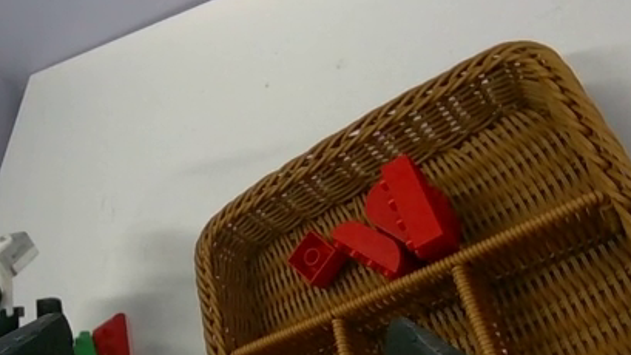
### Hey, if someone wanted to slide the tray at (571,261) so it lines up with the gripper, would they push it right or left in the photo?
Left

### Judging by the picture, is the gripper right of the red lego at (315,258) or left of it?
Left

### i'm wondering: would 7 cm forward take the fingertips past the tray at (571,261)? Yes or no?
No

